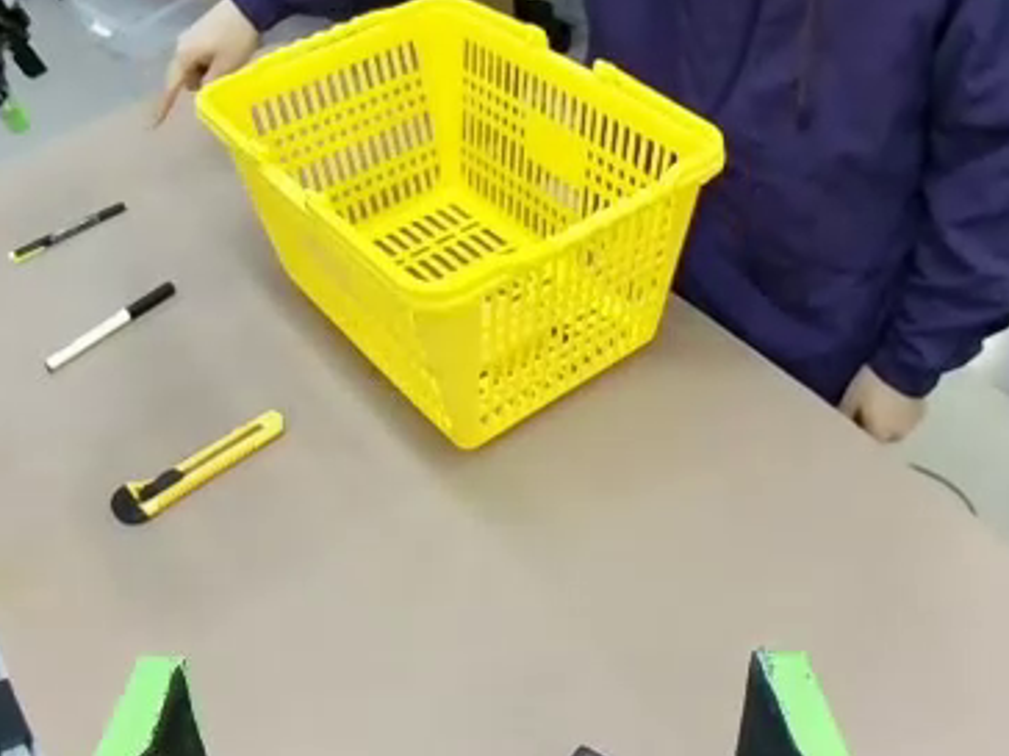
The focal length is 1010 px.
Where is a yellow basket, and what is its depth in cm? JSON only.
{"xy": [478, 200], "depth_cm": 92.6}
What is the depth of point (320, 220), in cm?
63.8
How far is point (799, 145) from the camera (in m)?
0.679
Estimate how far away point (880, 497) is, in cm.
65.7
